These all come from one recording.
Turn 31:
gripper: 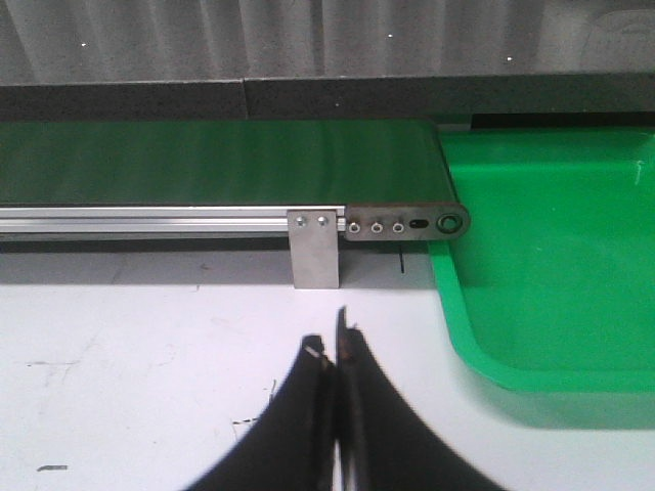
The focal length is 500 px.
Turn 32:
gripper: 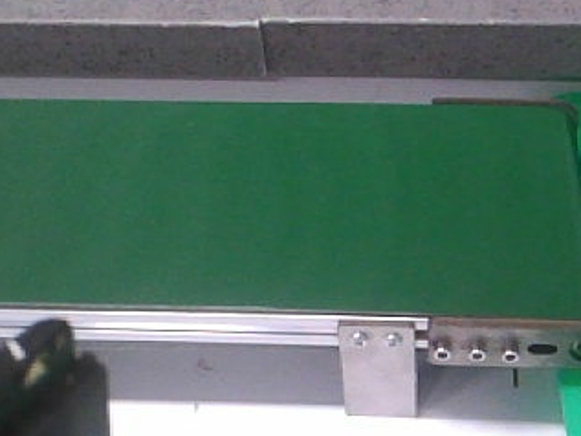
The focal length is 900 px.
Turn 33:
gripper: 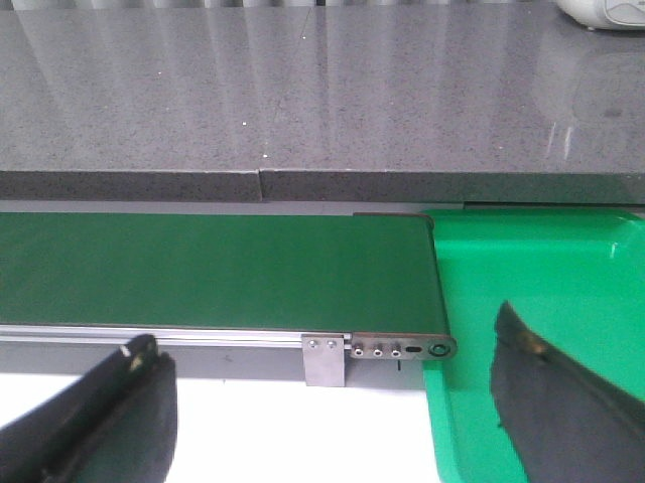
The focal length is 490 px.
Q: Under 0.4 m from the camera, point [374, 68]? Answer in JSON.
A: {"result": false}
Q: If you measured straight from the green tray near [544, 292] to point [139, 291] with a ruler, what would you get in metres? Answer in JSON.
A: {"result_m": 0.391}
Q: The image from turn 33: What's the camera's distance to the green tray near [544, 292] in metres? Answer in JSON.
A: {"result_m": 0.506}
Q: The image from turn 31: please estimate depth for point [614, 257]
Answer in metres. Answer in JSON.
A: {"result_m": 0.385}
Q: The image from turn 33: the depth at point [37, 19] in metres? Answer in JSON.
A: {"result_m": 1.001}
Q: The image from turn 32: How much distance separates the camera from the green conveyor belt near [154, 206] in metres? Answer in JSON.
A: {"result_m": 0.454}
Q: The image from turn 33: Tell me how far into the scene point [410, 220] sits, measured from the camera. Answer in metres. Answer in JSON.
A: {"result_m": 0.490}
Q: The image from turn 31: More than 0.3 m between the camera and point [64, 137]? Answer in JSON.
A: {"result": true}
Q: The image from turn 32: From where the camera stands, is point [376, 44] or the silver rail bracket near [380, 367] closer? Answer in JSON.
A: {"result": "silver rail bracket near [380, 367]"}
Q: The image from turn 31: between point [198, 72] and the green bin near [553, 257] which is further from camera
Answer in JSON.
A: {"result": "point [198, 72]"}
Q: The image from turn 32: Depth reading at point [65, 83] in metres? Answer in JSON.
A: {"result_m": 0.569}
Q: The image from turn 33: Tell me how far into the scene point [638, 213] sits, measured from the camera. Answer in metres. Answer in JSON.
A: {"result_m": 0.542}
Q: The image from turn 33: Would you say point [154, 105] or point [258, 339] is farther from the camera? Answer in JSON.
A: {"result": "point [154, 105]"}
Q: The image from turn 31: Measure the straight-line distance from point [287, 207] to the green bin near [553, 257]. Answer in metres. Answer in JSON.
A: {"result_m": 0.209}
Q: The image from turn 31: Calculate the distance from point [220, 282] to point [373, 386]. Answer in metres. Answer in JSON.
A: {"result_m": 0.304}
